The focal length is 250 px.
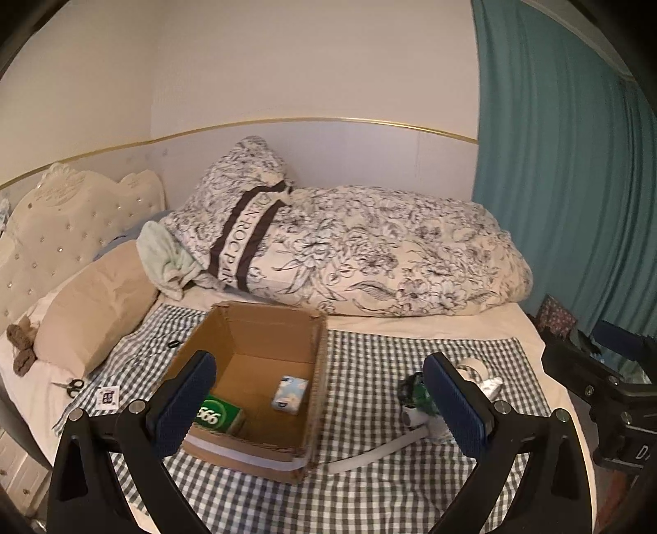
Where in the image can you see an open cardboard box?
(316,362)

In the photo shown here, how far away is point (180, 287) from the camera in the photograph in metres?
0.766

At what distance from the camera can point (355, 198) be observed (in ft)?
2.739

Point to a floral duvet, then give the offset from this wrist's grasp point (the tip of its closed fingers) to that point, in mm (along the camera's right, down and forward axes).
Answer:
(370, 255), offset (139, -106, 541)

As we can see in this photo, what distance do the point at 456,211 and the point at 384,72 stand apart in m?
0.812

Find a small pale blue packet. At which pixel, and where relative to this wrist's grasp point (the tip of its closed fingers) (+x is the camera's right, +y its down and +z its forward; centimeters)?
(290, 393), offset (-5.3, 17.2, 30.4)

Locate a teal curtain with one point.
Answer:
(575, 164)

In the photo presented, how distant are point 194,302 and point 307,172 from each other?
0.898m

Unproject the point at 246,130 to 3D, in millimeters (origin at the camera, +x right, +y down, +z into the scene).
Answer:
(-407, -848, 1195)

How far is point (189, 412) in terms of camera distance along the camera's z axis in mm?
77

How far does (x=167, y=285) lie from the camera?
0.697 meters

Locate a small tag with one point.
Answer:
(108, 397)

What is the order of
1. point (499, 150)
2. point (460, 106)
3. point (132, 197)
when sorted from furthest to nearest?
point (132, 197), point (499, 150), point (460, 106)

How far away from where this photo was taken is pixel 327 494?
285 mm

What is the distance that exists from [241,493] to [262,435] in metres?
0.118

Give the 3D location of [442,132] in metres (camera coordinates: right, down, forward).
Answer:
(0.622, -0.753, 1.004)

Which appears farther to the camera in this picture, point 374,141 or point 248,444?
point 374,141

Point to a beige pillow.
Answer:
[95, 304]

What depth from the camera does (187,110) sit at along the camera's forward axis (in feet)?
3.854

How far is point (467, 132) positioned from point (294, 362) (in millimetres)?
1317

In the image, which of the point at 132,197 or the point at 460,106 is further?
the point at 132,197

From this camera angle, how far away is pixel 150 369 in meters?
0.474

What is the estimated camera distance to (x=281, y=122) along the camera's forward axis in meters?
1.147
